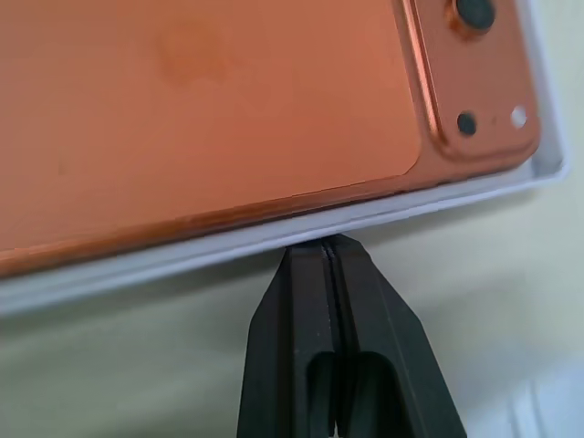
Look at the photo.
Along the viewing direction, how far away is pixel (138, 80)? 7.4 cm.
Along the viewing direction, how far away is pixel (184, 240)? 7.7 cm.
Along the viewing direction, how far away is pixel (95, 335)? 8.3 cm.
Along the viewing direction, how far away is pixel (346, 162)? 8.5 cm.
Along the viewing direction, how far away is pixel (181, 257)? 7.8 cm.
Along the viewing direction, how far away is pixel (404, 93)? 9.2 cm.
